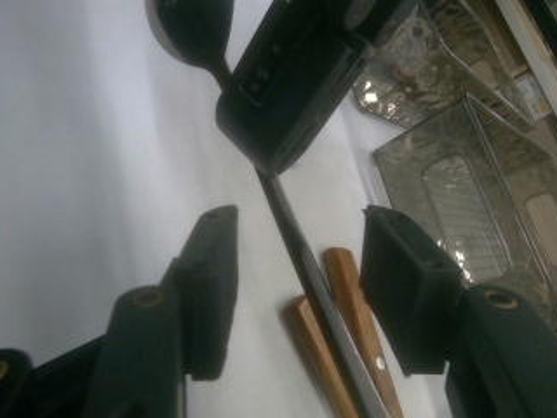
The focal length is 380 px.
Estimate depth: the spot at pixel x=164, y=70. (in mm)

180

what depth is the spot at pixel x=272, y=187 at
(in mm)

108

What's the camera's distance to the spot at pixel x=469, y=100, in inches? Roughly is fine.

10

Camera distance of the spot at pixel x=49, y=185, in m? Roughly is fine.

0.12

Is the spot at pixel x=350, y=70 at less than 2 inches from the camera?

Nope

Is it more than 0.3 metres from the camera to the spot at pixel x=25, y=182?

Nope

